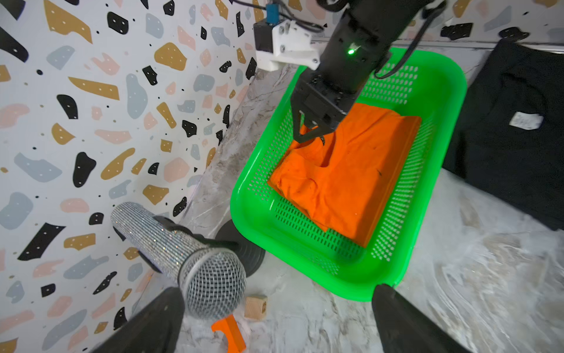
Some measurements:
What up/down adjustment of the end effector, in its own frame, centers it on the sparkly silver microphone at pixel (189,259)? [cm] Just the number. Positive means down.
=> 3.9
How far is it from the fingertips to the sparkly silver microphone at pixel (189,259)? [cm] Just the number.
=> 10.0
